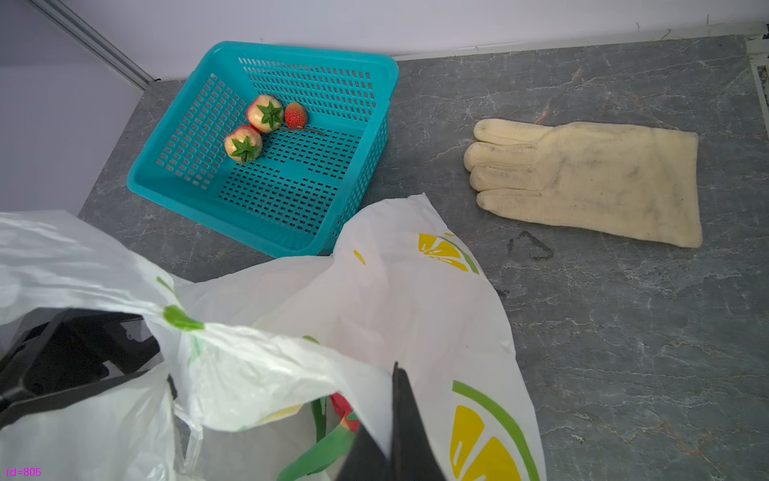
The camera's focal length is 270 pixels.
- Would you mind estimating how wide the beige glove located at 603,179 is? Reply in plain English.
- Close to 0.130 meters.
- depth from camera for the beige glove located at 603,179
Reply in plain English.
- Roughly 0.317 meters.
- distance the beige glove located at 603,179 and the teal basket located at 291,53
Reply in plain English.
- About 0.437 meters, straight-line.
